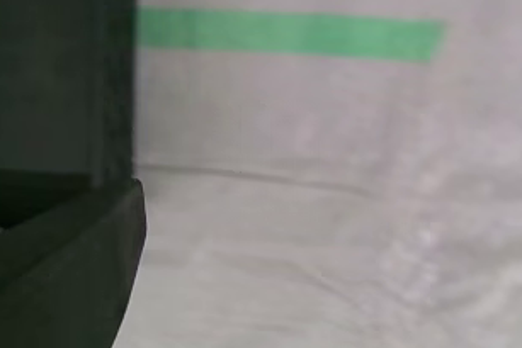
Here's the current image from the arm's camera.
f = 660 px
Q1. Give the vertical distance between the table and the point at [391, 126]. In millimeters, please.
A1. 0 mm

